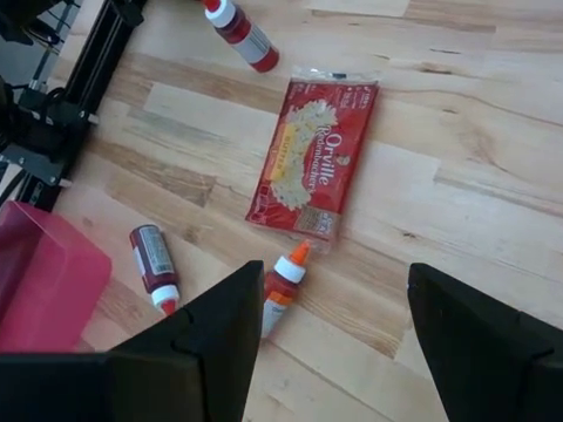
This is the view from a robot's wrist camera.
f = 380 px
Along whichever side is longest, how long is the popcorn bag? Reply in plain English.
The span of the popcorn bag along its longest direction is 0.173 m.

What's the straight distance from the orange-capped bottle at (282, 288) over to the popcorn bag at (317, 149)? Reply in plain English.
Taking depth into account, the orange-capped bottle and the popcorn bag are 0.140 m apart.

